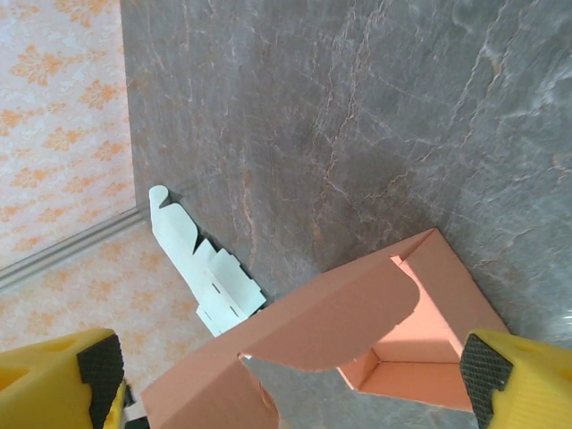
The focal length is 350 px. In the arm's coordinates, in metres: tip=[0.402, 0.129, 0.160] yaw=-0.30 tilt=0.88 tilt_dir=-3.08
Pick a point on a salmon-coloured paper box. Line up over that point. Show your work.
Salmon-coloured paper box: pixel (388, 317)
Where the gripper would land: (515, 153)
Error right in the image: about 0.001 m
Error up in the image: about -0.049 m
Image right, in the arm's axes = (cos(yaw), sin(yaw)) = (cos(-0.30), sin(-0.30)) = (0.955, -0.296)
Image up, in the arm's axes = (-sin(yaw), cos(yaw)) = (0.296, 0.955)
Move = error right * image right + error up * image up = 0.001 * (0.955, -0.296) + (-0.049) * (0.296, 0.955) = (-0.014, -0.047) m
Target = tip + move = (0.402, 0.129) + (-0.014, -0.047) = (0.388, 0.082) m
Length of the move = sqrt((-0.014)^2 + (-0.047)^2) = 0.049 m
Lined up to begin with (within 0.02 m)? 0.049 >= 0.02, so no
